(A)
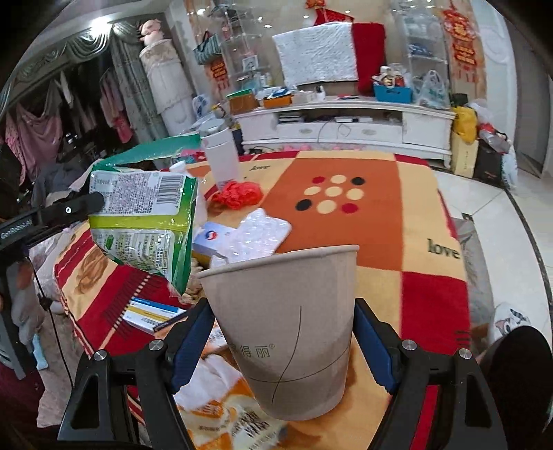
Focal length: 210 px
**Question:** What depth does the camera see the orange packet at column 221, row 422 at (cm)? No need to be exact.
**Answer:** 12

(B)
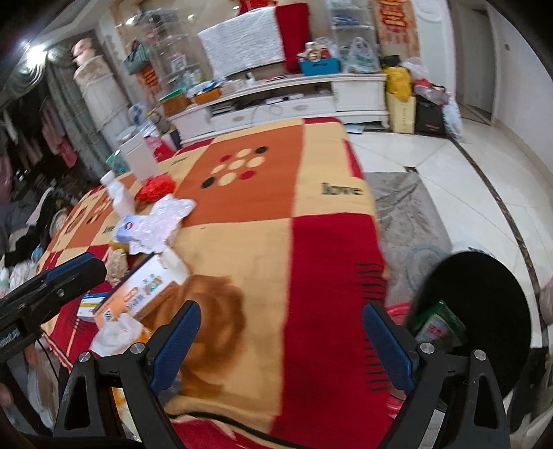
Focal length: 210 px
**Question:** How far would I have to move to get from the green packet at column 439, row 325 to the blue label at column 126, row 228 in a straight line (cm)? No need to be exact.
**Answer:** 55

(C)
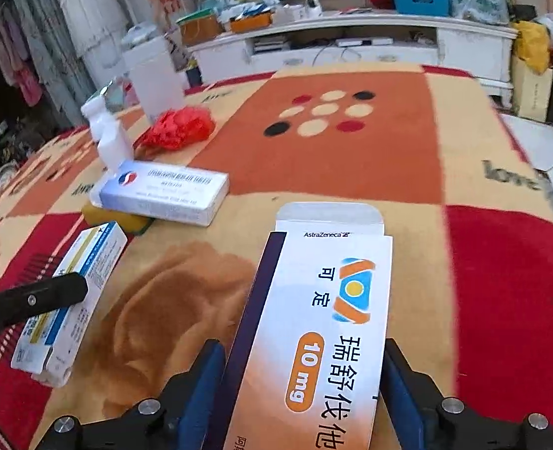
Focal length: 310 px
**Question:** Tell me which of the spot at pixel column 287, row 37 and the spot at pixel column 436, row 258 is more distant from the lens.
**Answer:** spot at pixel column 287, row 37

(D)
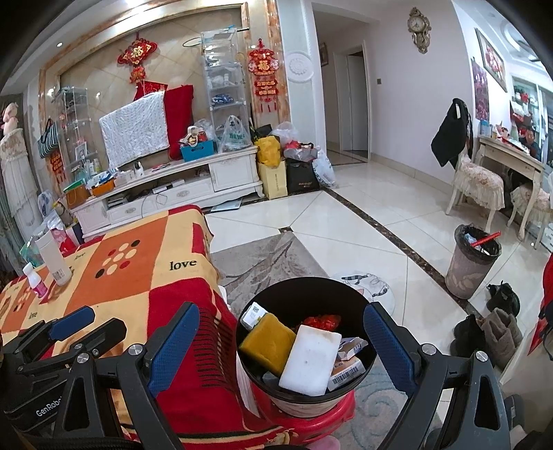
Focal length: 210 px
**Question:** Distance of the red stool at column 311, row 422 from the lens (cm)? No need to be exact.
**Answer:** 33

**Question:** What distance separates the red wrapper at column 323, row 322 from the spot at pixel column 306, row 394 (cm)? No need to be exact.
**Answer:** 15

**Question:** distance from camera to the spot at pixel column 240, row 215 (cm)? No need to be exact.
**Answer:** 169

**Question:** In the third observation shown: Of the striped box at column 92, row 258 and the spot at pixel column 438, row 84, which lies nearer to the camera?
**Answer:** striped box at column 92, row 258

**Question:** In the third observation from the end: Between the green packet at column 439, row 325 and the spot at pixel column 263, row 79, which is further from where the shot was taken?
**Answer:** spot at pixel column 263, row 79

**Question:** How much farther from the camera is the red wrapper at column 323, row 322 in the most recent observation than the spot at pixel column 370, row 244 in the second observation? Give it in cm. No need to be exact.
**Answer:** 13

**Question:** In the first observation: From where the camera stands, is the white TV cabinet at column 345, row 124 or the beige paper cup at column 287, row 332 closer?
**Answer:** beige paper cup

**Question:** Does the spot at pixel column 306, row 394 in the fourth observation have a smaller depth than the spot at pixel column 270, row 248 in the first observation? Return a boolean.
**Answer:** True

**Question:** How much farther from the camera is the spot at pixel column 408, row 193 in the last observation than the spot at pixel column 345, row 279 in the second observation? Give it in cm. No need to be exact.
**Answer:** 163

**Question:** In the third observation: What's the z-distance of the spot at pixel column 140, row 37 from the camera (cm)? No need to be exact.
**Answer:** 32

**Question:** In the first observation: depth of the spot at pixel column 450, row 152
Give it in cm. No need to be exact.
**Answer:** 113

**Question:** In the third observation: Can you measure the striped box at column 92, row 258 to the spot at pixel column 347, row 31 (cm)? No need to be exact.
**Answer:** 190

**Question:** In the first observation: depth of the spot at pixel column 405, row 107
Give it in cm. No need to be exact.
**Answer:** 109

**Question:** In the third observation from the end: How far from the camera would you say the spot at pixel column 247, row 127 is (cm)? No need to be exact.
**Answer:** 164

